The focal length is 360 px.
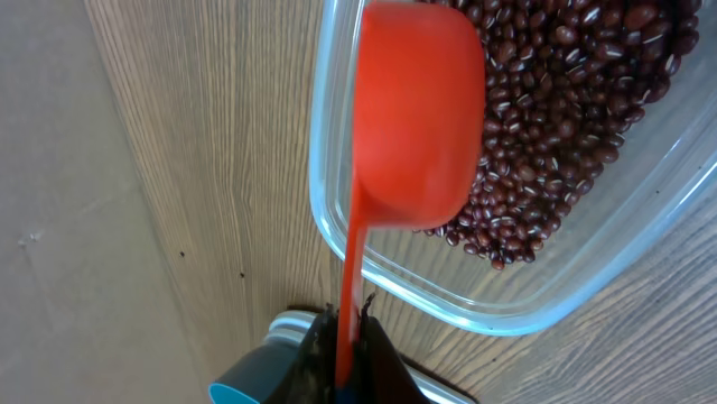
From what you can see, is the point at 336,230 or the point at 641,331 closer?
the point at 336,230

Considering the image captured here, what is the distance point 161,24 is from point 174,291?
43.9 cm

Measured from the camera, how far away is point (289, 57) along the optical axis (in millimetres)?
224

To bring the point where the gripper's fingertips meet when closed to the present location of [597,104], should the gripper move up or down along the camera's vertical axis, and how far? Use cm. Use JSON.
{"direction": "up", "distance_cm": 6.9}

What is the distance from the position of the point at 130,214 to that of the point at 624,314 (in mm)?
493

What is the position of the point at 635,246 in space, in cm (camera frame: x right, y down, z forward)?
(8.6, 1.4, 11.1)

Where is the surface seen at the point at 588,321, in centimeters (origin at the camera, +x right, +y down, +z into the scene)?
(14.2, 7.4, 22.0)

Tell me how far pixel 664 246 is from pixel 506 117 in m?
0.105

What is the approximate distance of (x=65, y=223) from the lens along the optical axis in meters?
0.376

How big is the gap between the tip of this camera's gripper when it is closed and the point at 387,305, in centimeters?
22.5

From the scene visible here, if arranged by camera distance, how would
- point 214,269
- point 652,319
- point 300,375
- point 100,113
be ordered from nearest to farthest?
1. point 300,375
2. point 652,319
3. point 100,113
4. point 214,269

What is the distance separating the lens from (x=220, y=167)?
325 millimetres

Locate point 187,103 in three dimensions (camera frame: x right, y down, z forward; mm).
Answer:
(-138, -79, 298)

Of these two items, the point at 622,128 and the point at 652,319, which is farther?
the point at 652,319

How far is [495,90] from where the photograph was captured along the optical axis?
15.6 cm

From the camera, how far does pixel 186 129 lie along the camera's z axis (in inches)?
12.54

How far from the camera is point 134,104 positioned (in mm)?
339

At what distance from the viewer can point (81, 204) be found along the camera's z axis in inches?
15.04

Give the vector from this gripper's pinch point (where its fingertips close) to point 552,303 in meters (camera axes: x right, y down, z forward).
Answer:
(0.075, 0.004, 0.043)

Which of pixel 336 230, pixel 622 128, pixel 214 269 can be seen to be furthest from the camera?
pixel 214 269

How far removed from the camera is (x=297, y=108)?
9.56 inches

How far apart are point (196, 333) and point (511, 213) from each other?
63.0cm

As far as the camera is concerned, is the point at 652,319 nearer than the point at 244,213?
Yes

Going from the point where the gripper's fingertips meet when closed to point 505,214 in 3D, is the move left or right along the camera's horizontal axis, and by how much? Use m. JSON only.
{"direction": "right", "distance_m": 0.069}

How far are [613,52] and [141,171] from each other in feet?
1.422

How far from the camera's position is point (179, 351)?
0.702m

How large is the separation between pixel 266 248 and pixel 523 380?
25.0 cm
